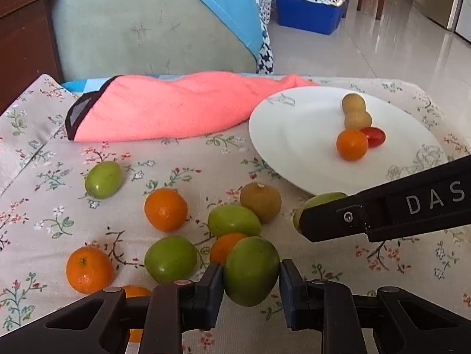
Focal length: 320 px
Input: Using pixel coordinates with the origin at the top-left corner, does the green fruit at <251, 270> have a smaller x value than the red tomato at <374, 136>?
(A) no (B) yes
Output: B
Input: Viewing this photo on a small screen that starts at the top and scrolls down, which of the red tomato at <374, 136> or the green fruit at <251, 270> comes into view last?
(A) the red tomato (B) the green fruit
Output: B
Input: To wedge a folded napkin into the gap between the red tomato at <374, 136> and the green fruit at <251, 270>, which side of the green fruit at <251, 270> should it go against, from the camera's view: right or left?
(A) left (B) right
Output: B
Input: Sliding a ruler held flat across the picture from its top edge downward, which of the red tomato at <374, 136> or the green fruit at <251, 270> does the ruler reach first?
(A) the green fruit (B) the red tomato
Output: B
